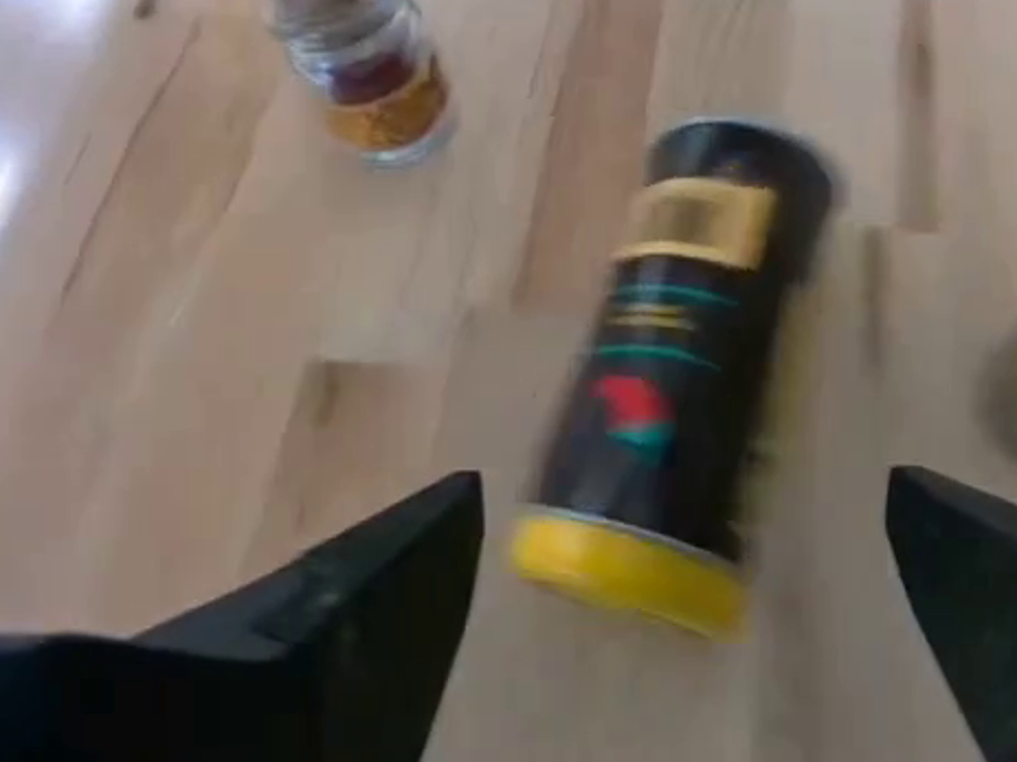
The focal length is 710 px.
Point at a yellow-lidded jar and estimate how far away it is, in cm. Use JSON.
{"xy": [660, 372], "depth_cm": 14.4}
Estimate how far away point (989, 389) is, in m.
0.185
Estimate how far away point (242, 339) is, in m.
0.214
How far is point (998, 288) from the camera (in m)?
0.196
